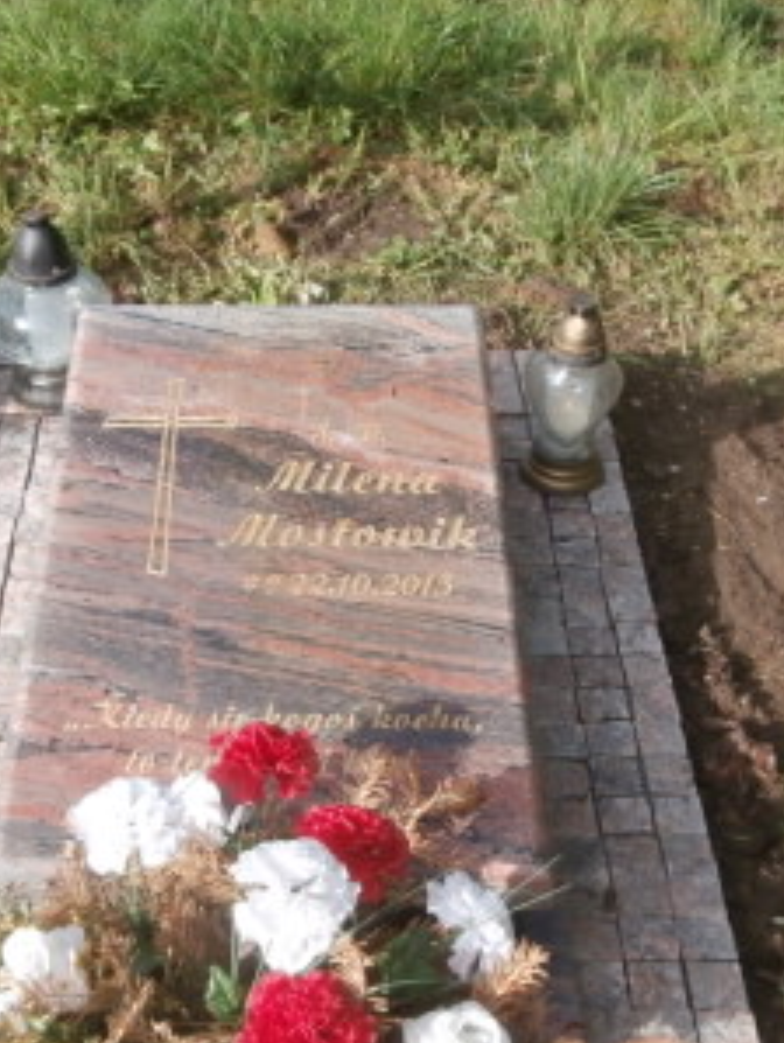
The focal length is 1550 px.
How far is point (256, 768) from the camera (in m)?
1.347
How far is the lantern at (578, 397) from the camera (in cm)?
189.8
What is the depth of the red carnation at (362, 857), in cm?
115.0
